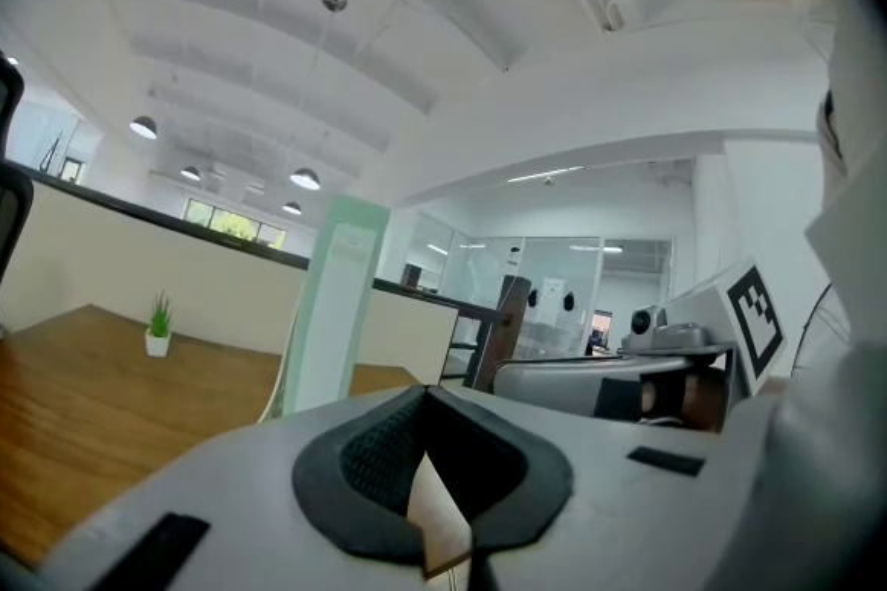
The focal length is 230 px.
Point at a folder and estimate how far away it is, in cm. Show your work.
Pixel: (335, 318)
Edges: (298, 302), (364, 317)
Size in pixels = √((364 - 298)² + (317 - 302)²) = 68 px
True size ≈ 4.5 cm
Depth = focal length · true size / size in pixels = 230 · 4.5 / 68 = 15.2 cm
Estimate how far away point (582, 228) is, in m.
2.839
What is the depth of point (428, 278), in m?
4.099
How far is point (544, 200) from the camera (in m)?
3.371
